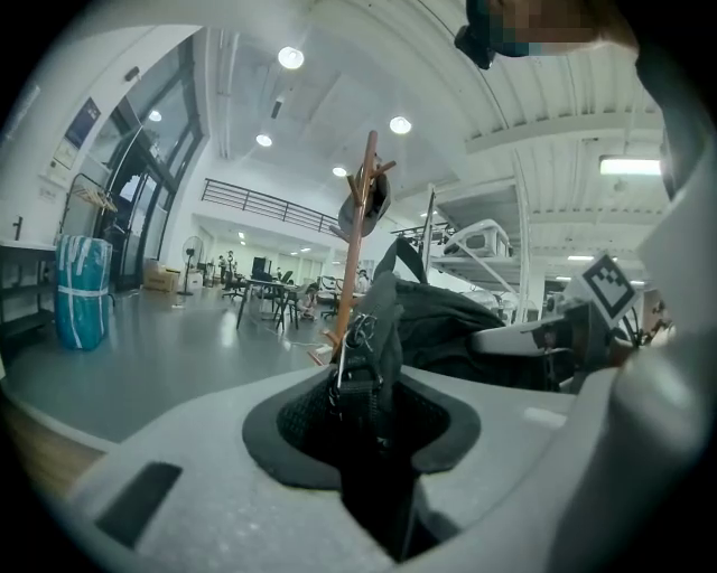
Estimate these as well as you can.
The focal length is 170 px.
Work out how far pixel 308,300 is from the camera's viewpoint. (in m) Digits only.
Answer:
3.53
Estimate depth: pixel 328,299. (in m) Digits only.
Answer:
5.46
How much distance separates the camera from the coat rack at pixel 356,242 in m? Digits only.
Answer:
0.46
